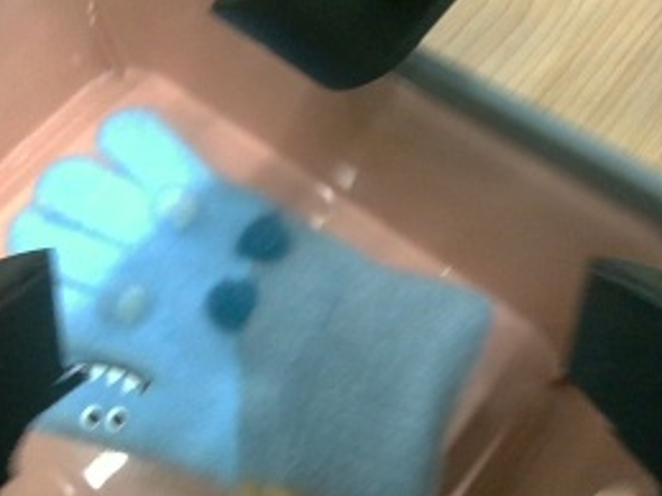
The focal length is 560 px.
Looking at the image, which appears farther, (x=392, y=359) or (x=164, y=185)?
(x=164, y=185)

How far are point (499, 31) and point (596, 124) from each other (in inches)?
2.42

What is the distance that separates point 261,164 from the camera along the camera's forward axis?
23.6 cm

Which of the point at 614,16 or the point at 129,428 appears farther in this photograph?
the point at 614,16

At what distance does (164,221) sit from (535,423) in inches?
5.40

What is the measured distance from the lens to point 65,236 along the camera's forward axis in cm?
14.8

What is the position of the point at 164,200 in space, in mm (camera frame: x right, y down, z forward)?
(-46, -13, 149)

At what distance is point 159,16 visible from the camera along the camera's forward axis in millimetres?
217

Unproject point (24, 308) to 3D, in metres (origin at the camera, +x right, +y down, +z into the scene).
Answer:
(-0.042, 0.008, 0.071)

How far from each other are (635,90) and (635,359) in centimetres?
20.1

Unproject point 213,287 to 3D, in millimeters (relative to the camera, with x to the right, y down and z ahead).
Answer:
(-31, 10, 141)

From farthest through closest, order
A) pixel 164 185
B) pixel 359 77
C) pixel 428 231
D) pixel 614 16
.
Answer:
pixel 614 16 → pixel 428 231 → pixel 164 185 → pixel 359 77

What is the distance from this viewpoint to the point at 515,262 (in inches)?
7.28

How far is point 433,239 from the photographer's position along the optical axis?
0.688 ft

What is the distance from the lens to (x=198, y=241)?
145 millimetres

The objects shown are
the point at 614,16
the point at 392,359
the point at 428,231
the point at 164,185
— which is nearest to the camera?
the point at 392,359

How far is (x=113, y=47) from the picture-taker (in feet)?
0.81

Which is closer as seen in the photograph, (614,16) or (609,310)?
(609,310)

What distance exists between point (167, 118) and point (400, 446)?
0.613ft

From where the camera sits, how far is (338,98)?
183 mm

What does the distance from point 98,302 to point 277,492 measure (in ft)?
0.22

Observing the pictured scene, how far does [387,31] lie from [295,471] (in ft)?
0.31

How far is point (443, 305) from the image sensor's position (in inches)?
5.10
